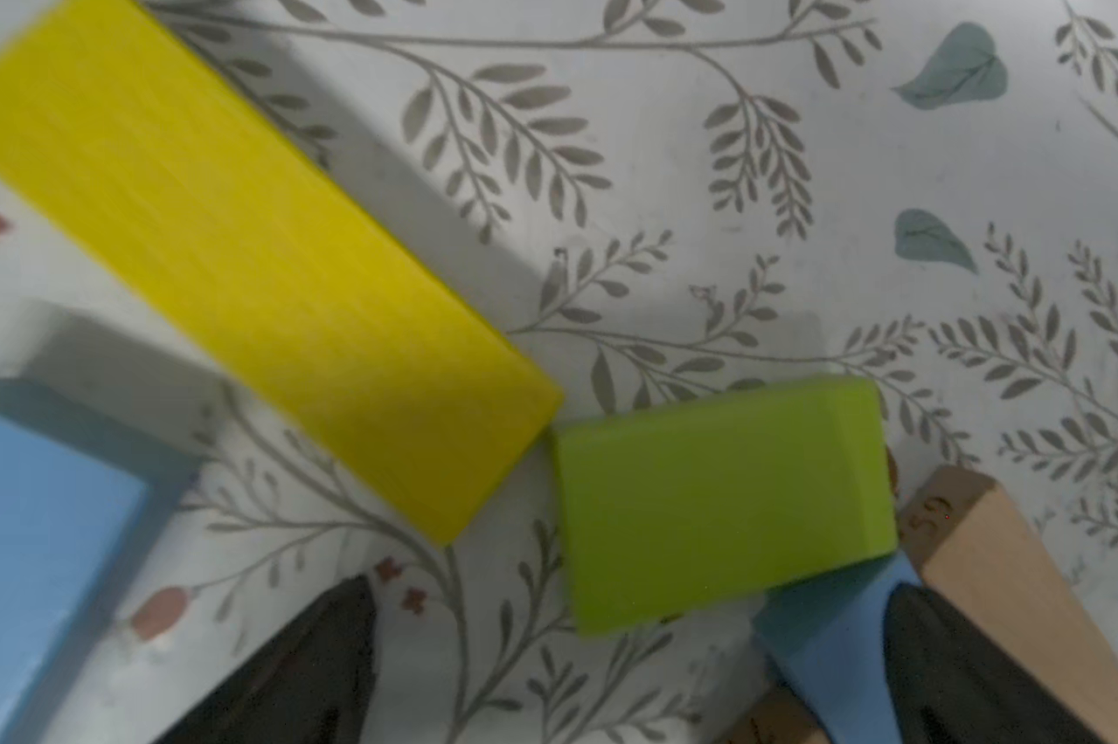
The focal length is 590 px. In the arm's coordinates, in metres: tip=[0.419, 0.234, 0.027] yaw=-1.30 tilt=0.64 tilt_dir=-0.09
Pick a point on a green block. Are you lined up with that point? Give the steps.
Green block: at (725, 497)
Going straight down, the gripper lands at: (641, 619)
Gap right in the image ≈ 0.015 m
Gap up in the image ≈ 0.018 m
Image right, in the arm's axes = (cos(yaw), sin(yaw)) = (cos(-1.30), sin(-1.30)) = (0.267, -0.964)
Image up, in the arm's axes = (-sin(yaw), cos(yaw)) = (0.964, 0.267)
Move = gap right * image right + gap up * image up = 0.015 * (0.267, -0.964) + 0.018 * (0.964, 0.267) = (0.021, -0.010) m
New position = tip + move = (0.419, 0.234) + (0.021, -0.010) = (0.440, 0.224) m
Length of the move = sqrt(0.021^2 + (-0.010)^2) = 0.023 m
Lined up (within 0.02 m)? 0.023 >= 0.02, so no
